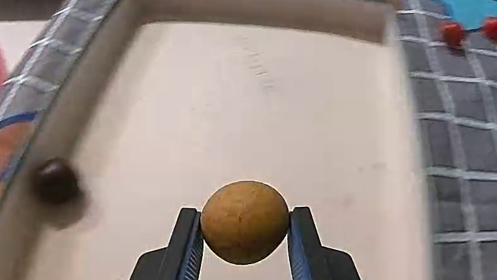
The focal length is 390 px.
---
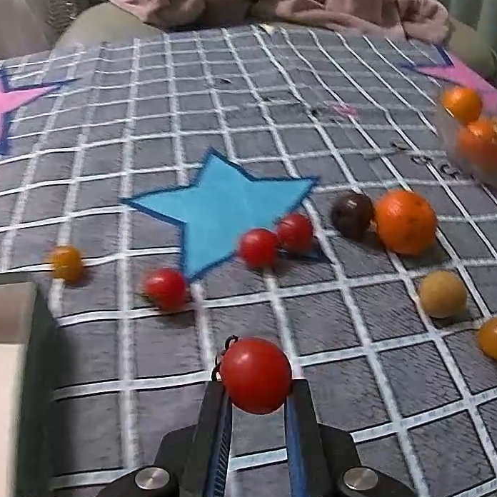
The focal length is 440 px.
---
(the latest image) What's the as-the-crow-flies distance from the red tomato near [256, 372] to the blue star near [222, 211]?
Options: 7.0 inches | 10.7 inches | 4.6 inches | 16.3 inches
7.0 inches
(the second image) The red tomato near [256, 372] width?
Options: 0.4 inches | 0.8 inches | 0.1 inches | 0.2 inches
0.8 inches
